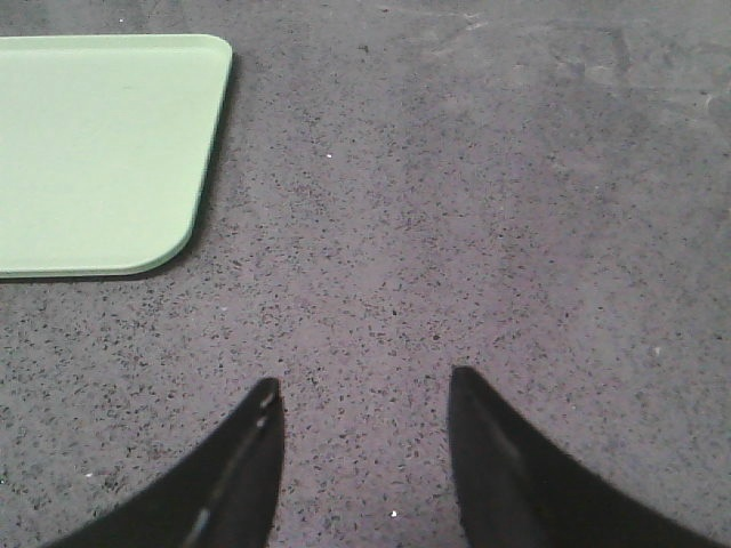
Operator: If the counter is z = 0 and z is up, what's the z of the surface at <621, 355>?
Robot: 0.0 inches
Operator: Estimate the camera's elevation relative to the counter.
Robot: 9.9 inches
